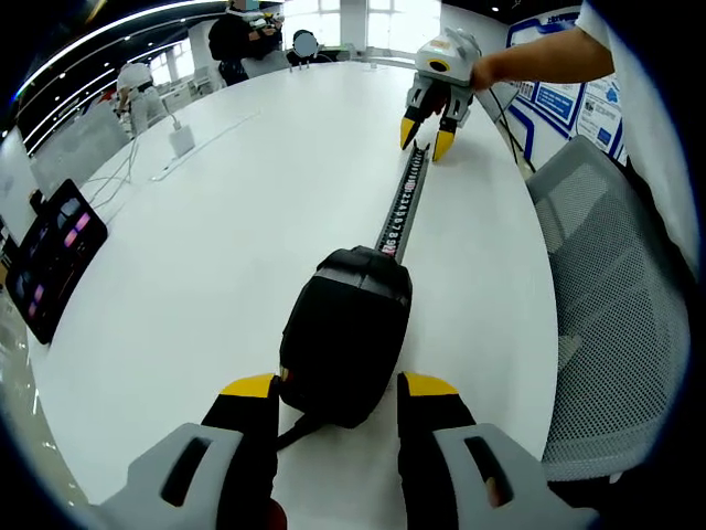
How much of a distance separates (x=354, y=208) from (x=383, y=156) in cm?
12.7

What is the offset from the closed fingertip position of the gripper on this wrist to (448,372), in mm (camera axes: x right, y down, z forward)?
(67, 14, 25)

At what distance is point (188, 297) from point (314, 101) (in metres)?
0.552

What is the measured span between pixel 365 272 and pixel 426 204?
187 millimetres

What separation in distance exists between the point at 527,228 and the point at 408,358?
0.784 feet

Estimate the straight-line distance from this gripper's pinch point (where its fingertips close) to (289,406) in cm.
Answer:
5.0

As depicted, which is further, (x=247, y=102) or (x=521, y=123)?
(x=521, y=123)

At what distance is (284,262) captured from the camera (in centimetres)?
19.0

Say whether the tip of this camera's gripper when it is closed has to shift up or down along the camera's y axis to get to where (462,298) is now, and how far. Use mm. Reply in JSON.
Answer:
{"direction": "up", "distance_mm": 34}

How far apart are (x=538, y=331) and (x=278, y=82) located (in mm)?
1097

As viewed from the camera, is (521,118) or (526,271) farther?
(521,118)

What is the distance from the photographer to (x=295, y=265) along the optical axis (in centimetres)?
18.9

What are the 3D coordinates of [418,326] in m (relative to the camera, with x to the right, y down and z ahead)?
(0.052, 0.042, 0.161)

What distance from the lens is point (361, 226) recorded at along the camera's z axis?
0.216 m

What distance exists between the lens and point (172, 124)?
1.645 ft

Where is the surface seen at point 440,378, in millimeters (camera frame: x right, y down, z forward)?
(64, 75, 139)

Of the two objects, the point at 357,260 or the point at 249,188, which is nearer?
the point at 357,260

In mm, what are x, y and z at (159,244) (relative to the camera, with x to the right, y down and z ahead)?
(-213, -27, 200)

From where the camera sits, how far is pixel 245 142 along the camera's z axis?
13.02 inches

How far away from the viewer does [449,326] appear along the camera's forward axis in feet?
0.528

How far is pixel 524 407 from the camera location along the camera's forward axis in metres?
0.117

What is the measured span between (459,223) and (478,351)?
13.7 centimetres

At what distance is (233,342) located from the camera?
5.86 inches

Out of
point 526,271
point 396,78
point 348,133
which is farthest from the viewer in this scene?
point 396,78

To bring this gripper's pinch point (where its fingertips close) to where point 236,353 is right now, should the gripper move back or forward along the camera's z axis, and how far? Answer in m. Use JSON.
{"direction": "forward", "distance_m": 0.029}

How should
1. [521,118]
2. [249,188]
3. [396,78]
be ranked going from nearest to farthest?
[249,188], [396,78], [521,118]

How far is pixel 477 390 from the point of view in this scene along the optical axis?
13.1cm
